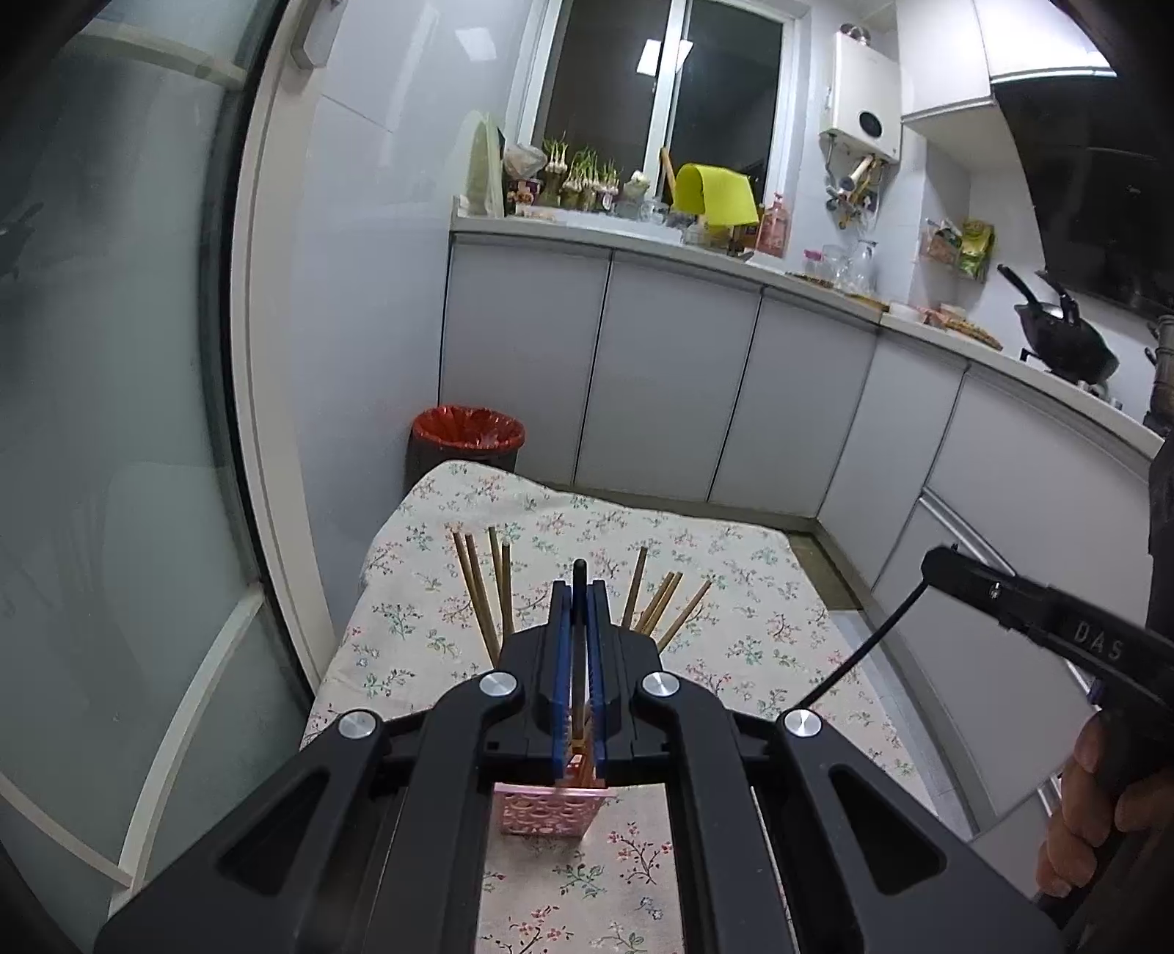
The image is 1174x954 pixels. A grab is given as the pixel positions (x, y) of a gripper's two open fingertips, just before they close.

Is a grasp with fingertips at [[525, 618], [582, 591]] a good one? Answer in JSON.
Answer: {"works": false, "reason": "misses"}

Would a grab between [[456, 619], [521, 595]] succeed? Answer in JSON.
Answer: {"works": false, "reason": "misses"}

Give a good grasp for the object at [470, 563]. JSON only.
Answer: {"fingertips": [[442, 590], [491, 572]]}

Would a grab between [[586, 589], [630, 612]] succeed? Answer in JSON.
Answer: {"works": false, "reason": "misses"}

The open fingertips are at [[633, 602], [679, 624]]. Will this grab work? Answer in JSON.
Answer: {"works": true}

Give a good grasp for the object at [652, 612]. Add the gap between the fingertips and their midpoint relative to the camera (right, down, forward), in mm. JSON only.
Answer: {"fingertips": [[636, 605], [674, 627]], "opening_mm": 32, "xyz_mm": [53, 91, 305]}

